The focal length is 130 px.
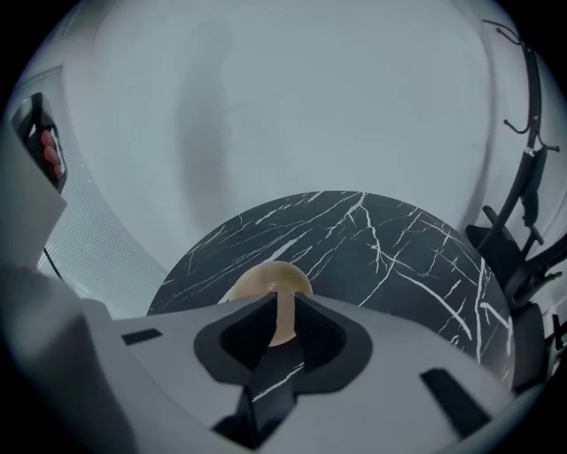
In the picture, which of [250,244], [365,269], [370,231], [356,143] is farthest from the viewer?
[356,143]

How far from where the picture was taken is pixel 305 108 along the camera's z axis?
357 millimetres

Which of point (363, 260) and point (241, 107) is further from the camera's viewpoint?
point (241, 107)

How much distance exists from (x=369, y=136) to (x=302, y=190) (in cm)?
30.9

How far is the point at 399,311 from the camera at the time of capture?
144 millimetres

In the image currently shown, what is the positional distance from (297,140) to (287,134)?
4.1 cm

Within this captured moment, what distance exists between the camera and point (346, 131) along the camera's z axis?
1.224 ft

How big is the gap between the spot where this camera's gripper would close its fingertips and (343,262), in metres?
0.175

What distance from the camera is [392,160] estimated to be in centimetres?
38.1

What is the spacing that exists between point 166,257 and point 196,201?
0.499 m

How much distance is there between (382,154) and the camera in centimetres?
38.2

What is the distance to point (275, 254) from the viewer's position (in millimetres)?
293

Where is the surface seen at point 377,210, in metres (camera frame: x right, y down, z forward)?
(0.250, -0.046, 0.321)

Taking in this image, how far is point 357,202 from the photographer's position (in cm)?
36.6

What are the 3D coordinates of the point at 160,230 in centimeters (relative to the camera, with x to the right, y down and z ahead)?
(-71.7, 1.4, 60.3)

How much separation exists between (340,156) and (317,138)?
100 mm

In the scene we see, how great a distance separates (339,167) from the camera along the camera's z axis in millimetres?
425

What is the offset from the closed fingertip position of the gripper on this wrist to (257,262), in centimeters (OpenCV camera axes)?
(-5.6, 2.3, 18.0)

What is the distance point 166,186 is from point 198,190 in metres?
0.218

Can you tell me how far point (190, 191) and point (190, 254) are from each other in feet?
1.046

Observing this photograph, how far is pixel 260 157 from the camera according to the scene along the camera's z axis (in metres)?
0.453

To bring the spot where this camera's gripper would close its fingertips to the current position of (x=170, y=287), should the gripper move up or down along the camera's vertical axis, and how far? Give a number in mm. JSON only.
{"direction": "down", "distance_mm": 109}

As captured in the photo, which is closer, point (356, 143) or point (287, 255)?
point (287, 255)

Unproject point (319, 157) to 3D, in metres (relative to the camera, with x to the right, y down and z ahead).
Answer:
(0.116, -0.245, 0.428)

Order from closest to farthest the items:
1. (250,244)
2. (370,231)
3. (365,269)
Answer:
1. (365,269)
2. (370,231)
3. (250,244)

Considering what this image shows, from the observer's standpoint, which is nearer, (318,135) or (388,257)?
(388,257)

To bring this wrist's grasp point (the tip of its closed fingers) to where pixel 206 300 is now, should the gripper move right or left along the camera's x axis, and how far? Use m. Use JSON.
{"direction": "left", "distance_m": 0.157}
